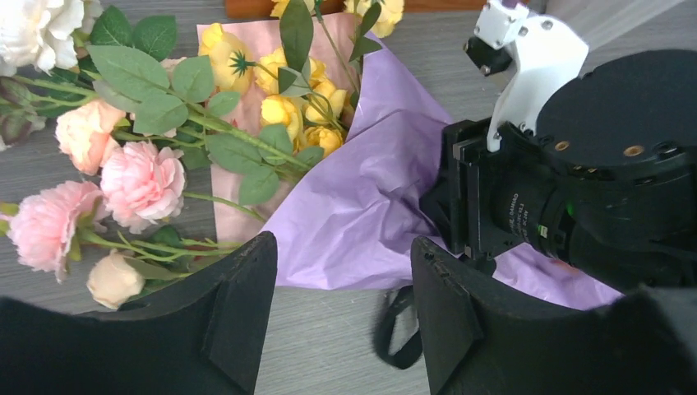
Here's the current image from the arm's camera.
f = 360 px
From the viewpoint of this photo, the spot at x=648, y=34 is 18.3 in away.
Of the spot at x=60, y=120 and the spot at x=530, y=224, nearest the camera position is the spot at x=530, y=224.
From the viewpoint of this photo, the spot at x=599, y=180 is 5.3 in away.
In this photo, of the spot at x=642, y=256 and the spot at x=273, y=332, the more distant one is the spot at x=273, y=332.
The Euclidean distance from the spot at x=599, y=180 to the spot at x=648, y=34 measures 19.4 in.
